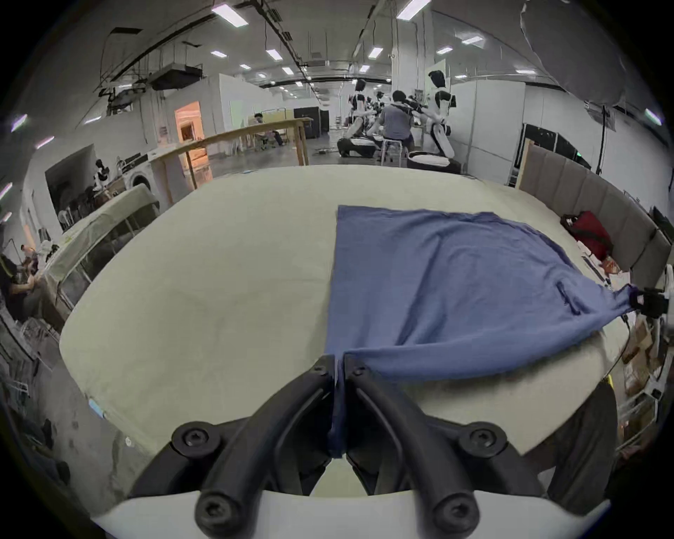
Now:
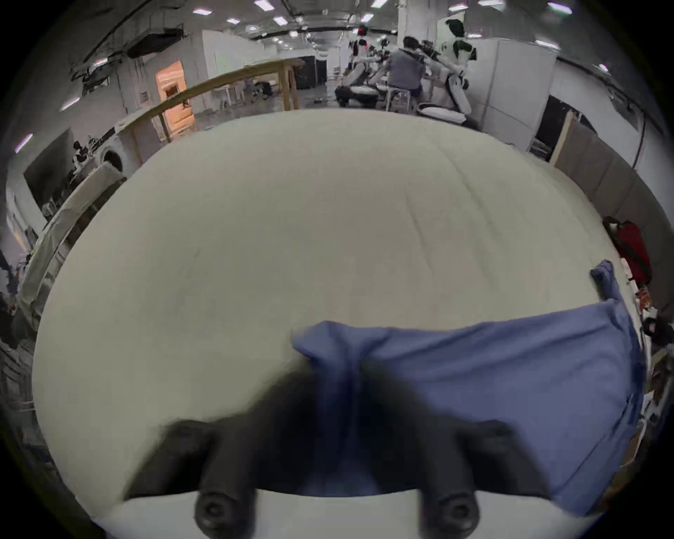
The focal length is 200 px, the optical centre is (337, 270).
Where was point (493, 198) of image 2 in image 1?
[431, 211]
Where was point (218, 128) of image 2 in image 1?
[257, 173]
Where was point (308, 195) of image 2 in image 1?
[335, 212]
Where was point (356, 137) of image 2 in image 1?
[356, 186]
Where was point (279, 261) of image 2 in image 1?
[328, 231]
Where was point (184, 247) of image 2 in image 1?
[276, 228]
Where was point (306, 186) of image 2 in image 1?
[334, 209]
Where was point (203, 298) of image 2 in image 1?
[296, 241]
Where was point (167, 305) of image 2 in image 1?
[275, 245]
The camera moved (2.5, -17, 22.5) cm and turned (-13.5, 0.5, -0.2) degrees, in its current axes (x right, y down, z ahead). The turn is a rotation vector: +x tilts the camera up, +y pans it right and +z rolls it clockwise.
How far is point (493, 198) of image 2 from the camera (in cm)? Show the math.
Same point in image 1: (431, 211)
Lens distortion: too large to triangulate
Depth ≈ 22.7 cm
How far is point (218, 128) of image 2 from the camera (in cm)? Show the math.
Same point in image 1: (257, 173)
Lens distortion: too large to triangulate
Depth ≈ 54.2 cm
